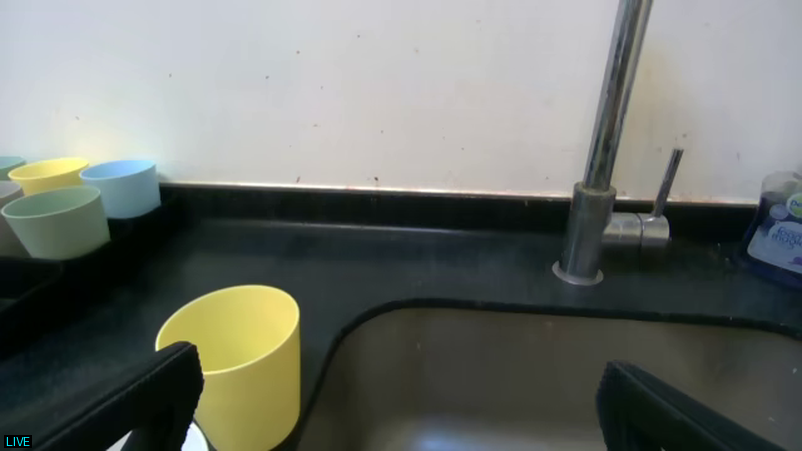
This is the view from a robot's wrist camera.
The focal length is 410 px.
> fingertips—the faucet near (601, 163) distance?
~32.9 cm
